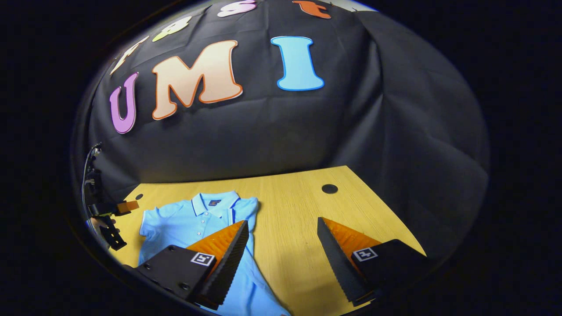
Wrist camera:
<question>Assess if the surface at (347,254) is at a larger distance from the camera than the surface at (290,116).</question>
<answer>No</answer>
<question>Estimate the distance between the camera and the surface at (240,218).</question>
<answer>33.8 centimetres</answer>
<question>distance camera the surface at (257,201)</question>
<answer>38.4 centimetres</answer>
